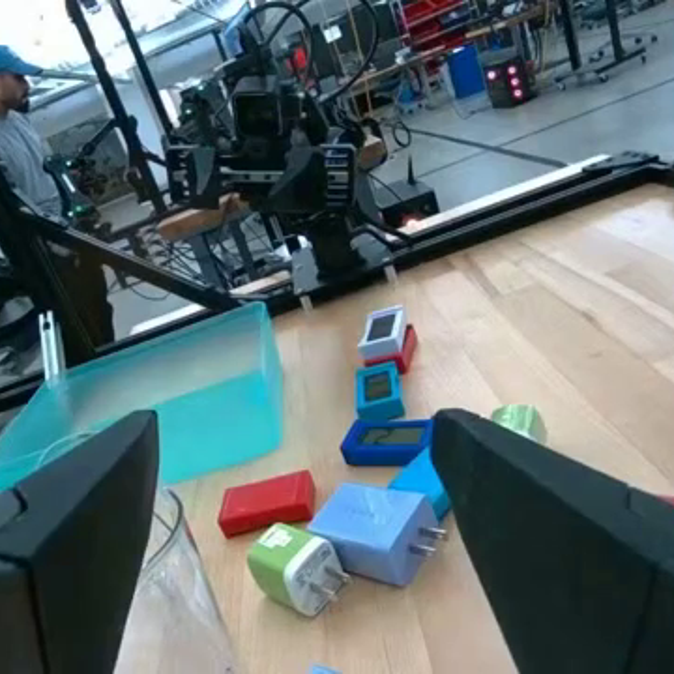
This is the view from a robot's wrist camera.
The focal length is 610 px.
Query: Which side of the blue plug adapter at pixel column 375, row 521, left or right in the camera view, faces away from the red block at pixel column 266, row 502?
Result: Right.
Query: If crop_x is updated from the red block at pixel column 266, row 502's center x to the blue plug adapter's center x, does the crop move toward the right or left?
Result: Right.
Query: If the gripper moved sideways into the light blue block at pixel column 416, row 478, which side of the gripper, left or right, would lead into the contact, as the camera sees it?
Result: Right.
